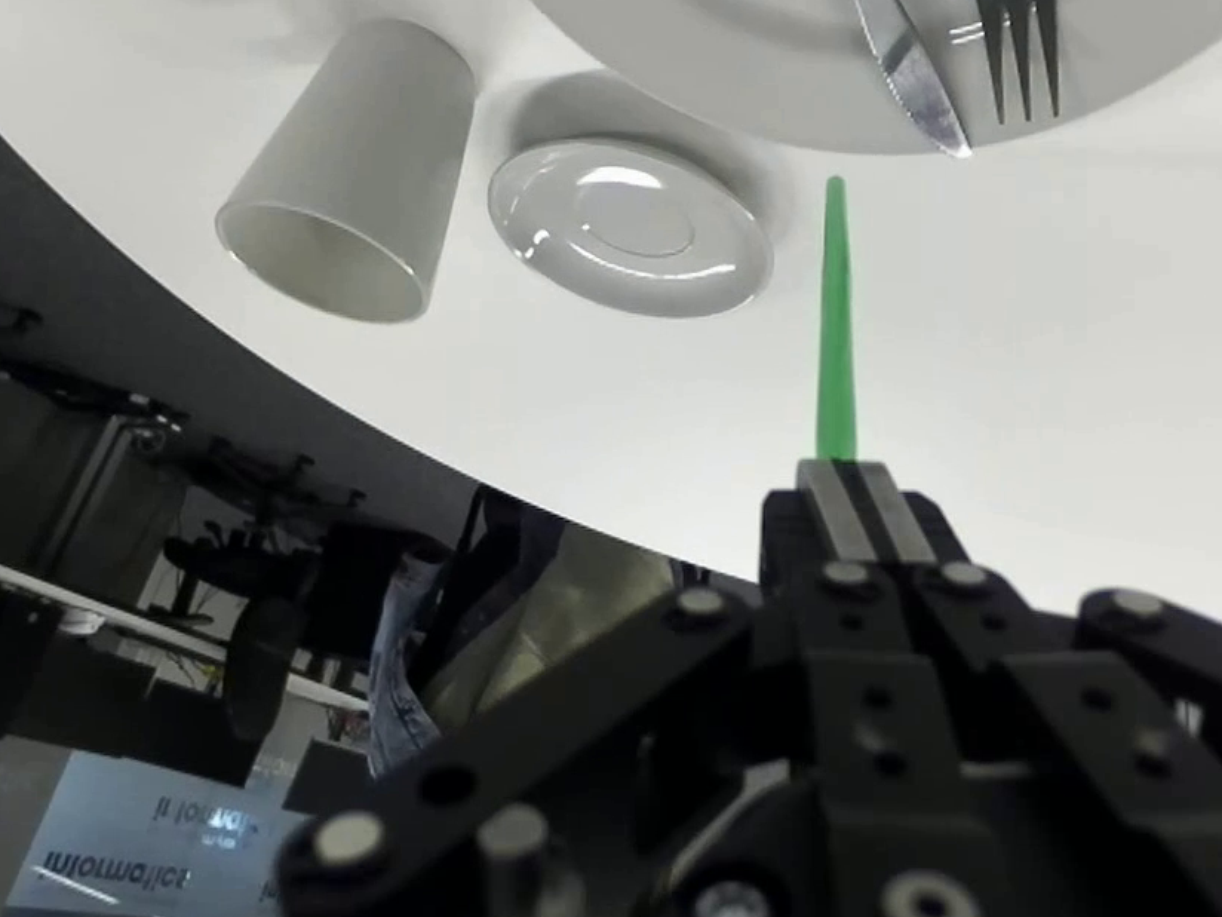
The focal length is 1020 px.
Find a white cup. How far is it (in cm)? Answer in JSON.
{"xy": [334, 217], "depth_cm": 37.6}
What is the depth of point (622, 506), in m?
0.936
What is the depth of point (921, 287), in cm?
50.7
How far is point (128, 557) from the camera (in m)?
4.117
